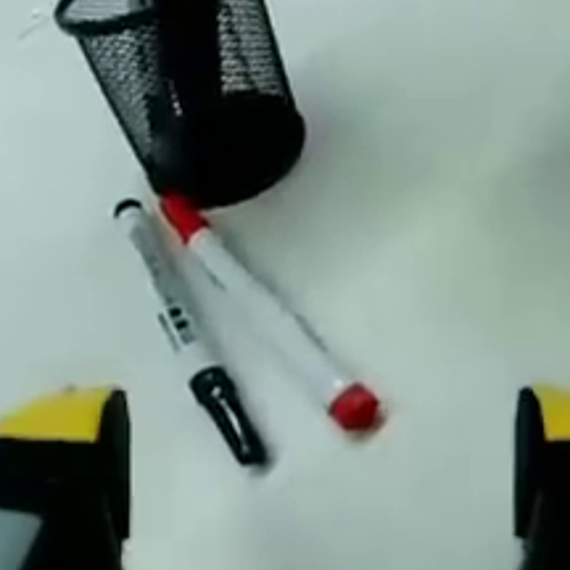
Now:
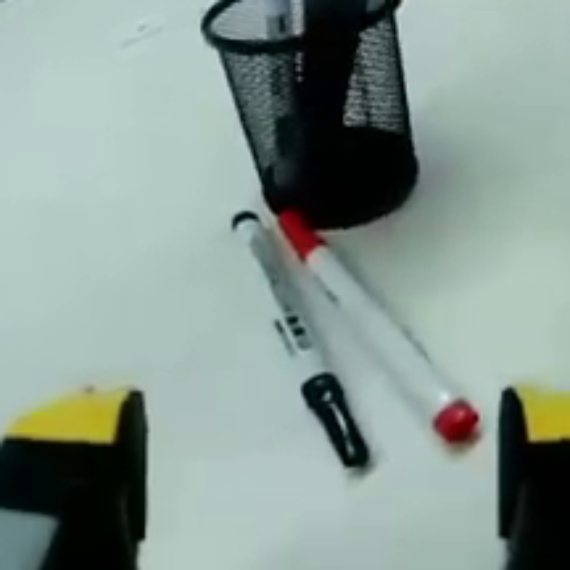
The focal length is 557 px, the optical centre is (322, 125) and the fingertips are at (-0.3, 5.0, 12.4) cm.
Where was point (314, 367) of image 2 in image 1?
[200, 361]
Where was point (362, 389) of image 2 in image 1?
[255, 380]
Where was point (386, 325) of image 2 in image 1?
[275, 309]
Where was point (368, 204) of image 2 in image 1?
[254, 176]
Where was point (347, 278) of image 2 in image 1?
[230, 260]
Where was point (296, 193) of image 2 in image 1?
[177, 173]
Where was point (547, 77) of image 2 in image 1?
[442, 21]
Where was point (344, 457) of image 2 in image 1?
[239, 455]
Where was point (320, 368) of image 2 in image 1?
[207, 361]
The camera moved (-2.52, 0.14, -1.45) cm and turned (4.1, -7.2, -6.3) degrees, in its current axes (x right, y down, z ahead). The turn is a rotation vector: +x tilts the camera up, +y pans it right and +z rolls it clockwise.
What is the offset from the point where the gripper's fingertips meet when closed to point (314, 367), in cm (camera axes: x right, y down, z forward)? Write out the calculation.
In image 1: (200, 361)
Lens distortion: too large to triangulate
Depth by eye ≈ 18.1 cm
Right of the camera ≈ -0.3 cm
Down from the camera ≈ 8.4 cm
From the fingertips = (right, down, depth) − fingertips = (-0.3, 8.4, 18.1) − (-0.3, 5.0, 12.4) = (0.0, 3.4, 5.7) cm
Between the fingers? no
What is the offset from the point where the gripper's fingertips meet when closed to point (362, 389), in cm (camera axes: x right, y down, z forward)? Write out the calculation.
In image 1: (255, 380)
Lens distortion: too large to triangulate
Depth by eye ≈ 18.4 cm
Right of the camera ≈ 1.4 cm
Down from the camera ≈ 9.5 cm
From the fingertips = (right, down, depth) − fingertips = (1.4, 9.5, 18.4) − (-0.3, 5.0, 12.4) = (1.7, 4.5, 6.0) cm
Between the fingers? no
